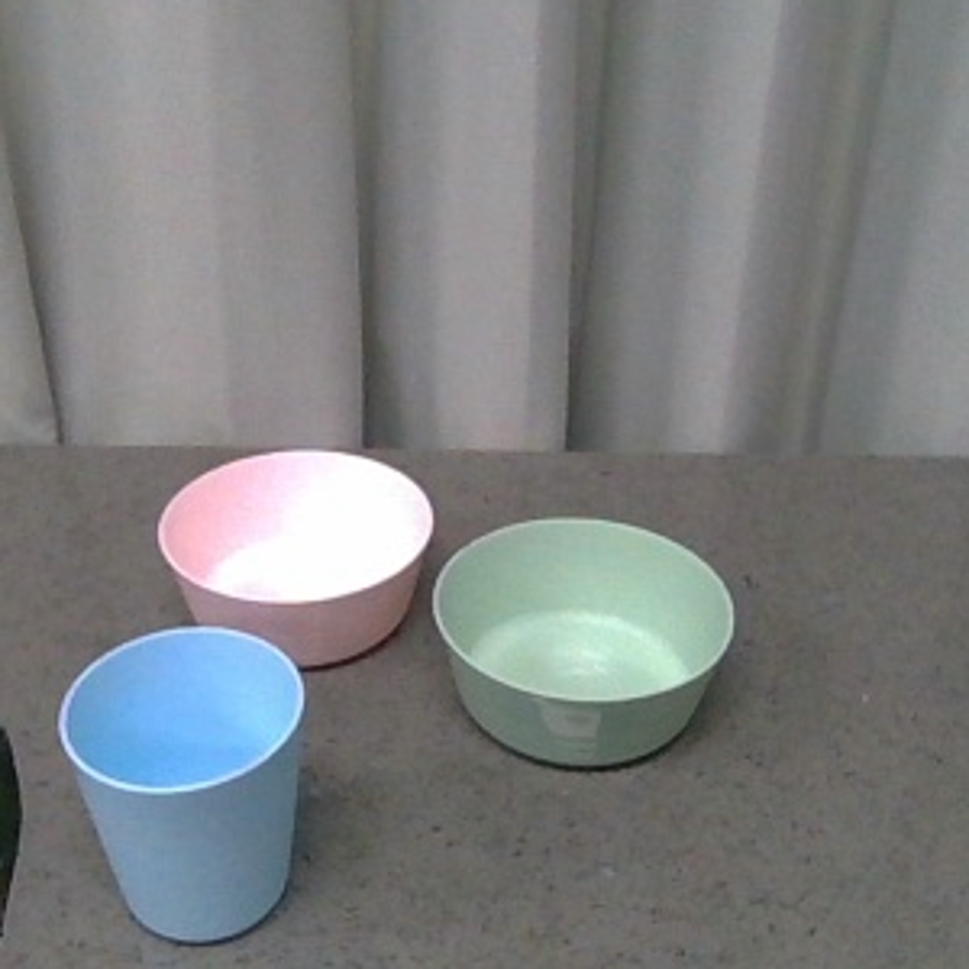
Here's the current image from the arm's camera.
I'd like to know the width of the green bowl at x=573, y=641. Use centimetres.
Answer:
~11.4 centimetres
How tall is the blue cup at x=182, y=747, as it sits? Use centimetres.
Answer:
~8.1 centimetres
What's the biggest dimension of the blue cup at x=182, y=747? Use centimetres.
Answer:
~10.1 centimetres
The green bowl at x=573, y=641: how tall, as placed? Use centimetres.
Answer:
~4.6 centimetres
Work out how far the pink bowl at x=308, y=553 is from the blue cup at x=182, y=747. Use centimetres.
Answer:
~17.4 centimetres
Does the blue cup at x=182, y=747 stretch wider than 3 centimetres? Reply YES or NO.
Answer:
YES
